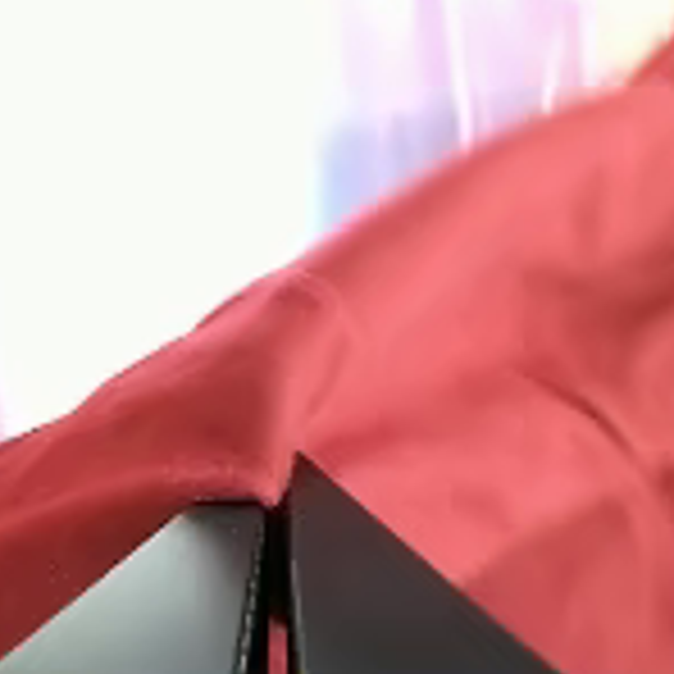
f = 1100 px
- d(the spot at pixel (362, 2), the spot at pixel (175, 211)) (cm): 7.9
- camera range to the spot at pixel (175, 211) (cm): 27.6
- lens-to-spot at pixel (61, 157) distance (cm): 25.8
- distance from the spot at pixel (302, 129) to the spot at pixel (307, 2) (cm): 3.3
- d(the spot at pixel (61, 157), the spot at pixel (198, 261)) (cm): 4.4
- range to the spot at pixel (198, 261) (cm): 28.1
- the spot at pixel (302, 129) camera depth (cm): 29.5
